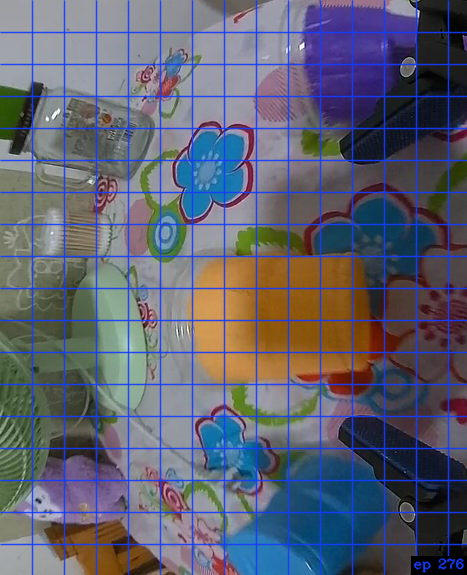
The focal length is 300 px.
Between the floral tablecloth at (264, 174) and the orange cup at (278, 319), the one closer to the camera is the orange cup.
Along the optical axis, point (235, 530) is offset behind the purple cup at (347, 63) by 121 mm.
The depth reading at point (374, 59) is 87 mm.
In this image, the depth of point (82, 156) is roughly 249 mm.
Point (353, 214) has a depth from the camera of 151 mm.
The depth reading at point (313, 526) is 98 mm.
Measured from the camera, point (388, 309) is 139 mm away.
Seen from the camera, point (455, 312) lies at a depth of 115 mm.
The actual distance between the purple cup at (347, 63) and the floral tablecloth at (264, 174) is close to 102 mm.
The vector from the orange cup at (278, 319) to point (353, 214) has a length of 77 mm.
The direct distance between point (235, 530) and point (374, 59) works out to 346 mm.
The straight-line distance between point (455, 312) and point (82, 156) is 318 mm.
